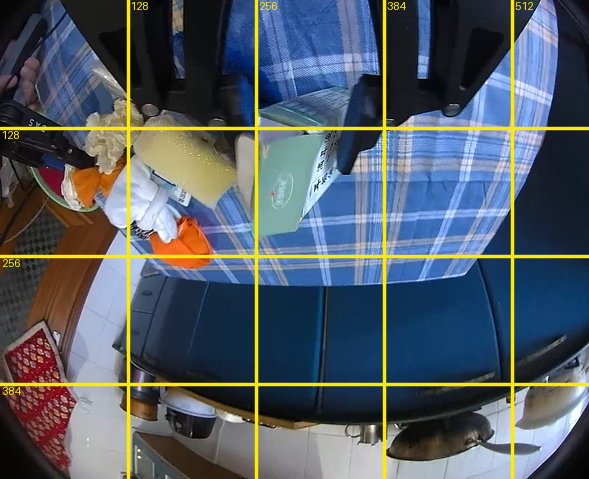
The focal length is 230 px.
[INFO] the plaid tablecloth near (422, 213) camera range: 21.5 cm
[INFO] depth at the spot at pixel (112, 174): 15.7 cm
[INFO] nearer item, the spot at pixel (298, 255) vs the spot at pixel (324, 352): the spot at pixel (298, 255)
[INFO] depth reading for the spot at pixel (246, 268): 32.7 cm
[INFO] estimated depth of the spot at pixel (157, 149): 13.4 cm
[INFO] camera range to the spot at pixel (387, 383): 33.9 cm
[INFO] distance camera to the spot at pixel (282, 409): 38.3 cm
